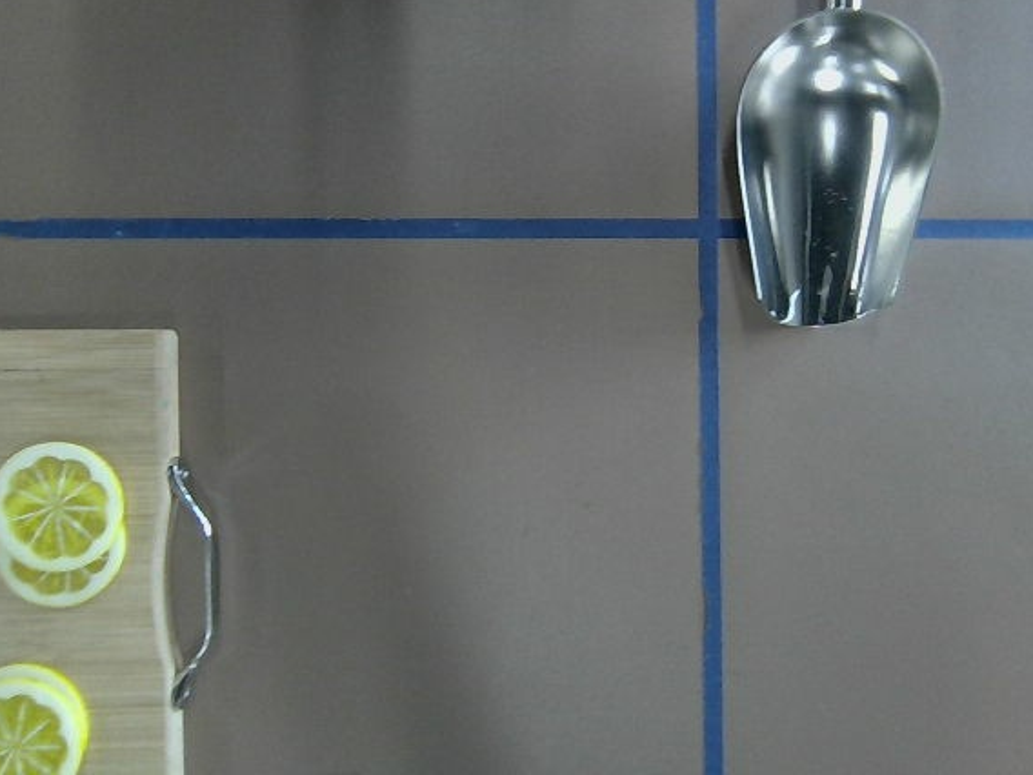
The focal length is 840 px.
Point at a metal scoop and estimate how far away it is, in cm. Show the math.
Position in the image: (839, 115)
Edges: (739, 113), (939, 113)
Span in the image = 939 - 739 = 200 px
Physical span: about 9.0 cm
Depth = focal length * physical span / span in the image = 840 * 9.0 / 200 = 37.8 cm
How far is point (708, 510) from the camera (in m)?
0.416
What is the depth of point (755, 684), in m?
0.417
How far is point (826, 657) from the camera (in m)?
0.419
